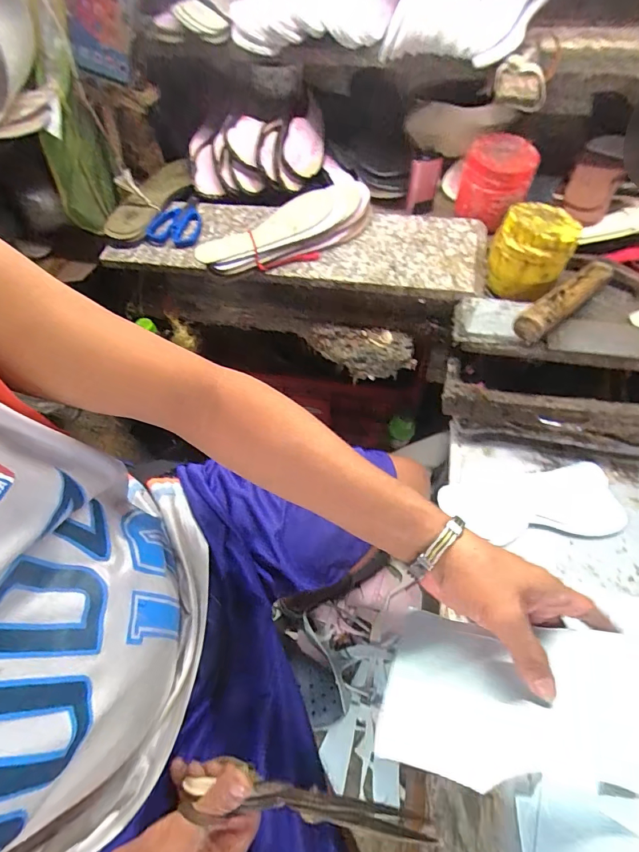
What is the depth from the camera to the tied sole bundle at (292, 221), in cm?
63.8
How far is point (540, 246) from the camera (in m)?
0.524
